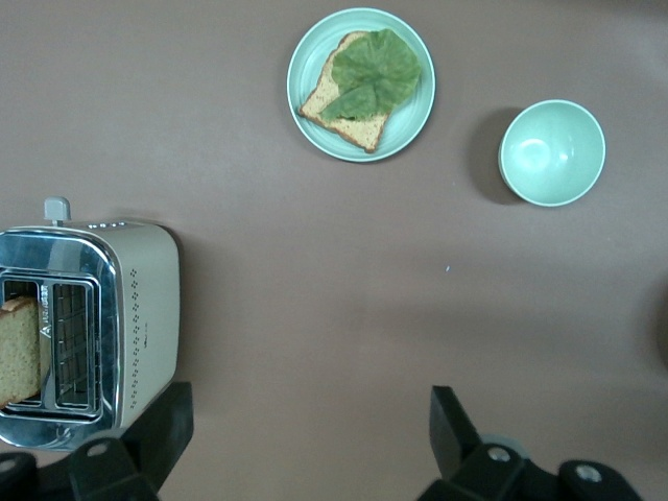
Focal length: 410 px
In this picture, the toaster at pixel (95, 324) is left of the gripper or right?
Should be left.
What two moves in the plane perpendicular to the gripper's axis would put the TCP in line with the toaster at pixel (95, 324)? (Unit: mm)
It's 252 millimetres to the left and 36 millimetres down.
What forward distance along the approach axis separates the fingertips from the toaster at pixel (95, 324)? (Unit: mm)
Still 268 millimetres.
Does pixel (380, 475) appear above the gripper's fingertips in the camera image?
No.
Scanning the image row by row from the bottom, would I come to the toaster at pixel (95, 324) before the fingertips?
No.
